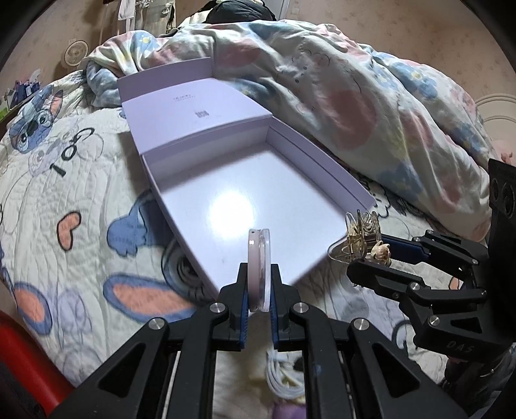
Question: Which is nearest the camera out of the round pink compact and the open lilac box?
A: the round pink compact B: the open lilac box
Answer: A

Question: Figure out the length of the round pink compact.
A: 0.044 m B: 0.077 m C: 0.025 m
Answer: A

